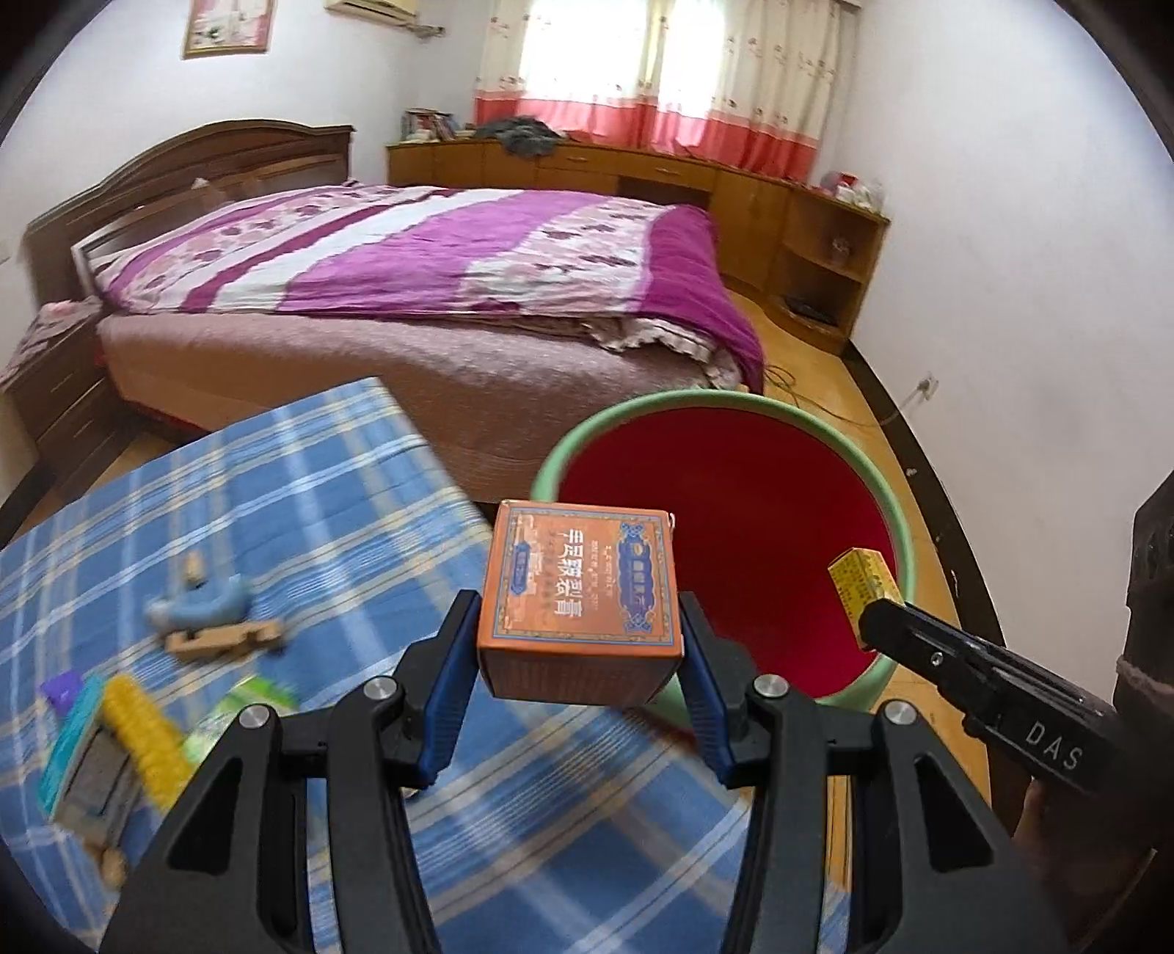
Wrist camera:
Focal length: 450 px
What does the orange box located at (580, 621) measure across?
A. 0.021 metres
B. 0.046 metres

B

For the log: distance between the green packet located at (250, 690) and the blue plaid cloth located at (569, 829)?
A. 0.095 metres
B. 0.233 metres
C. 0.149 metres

C

